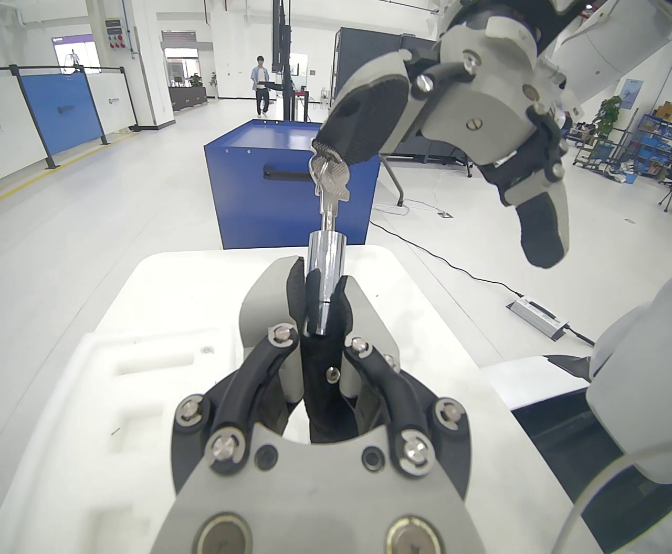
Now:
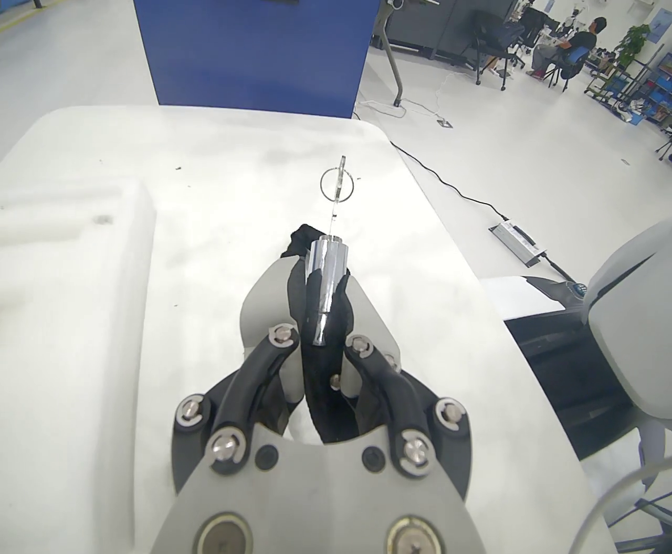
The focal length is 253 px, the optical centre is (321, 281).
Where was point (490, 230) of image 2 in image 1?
[507, 307]
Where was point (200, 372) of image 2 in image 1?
hidden
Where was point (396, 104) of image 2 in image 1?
[399, 204]
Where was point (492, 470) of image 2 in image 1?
[508, 539]
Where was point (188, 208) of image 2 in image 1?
hidden
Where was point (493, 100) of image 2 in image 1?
[486, 188]
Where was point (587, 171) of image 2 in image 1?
[592, 238]
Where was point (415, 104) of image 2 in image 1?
[416, 202]
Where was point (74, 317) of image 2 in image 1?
hidden
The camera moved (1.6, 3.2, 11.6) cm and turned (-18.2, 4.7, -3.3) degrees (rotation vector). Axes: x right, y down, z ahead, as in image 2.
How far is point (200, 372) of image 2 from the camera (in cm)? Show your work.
Match in image 1: hidden, so can't triangulate
Depth ≈ 19.4 cm
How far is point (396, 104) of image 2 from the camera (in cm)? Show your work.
Match in image 1: (399, 204)
Lens distortion: small
With the camera's turn undone = (399, 204) rotated by (18.2, -4.7, 3.3) degrees = (395, 112)
Parallax in y = 112 - 104 = 8 px, too small to triangulate
Depth ≈ 219.0 cm
